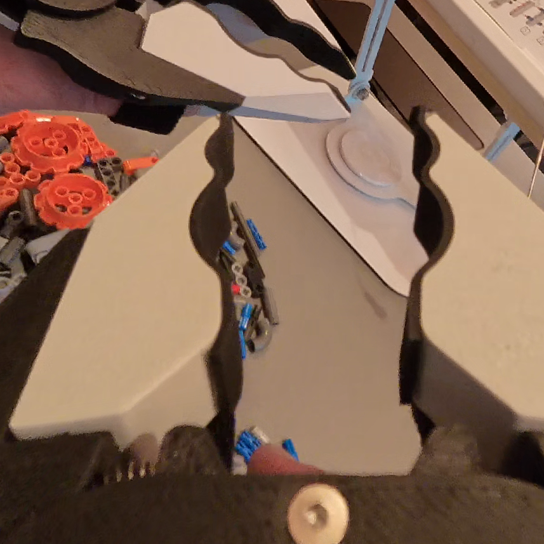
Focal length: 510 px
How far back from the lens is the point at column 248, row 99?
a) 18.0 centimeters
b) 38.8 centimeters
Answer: a
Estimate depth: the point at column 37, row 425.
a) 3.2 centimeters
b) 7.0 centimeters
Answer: b
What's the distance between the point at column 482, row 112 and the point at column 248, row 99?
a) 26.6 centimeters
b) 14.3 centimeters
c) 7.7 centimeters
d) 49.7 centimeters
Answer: d
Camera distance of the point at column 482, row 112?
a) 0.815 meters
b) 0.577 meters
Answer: b
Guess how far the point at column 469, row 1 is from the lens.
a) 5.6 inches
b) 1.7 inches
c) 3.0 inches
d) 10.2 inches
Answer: d
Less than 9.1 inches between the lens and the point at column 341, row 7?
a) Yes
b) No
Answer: b
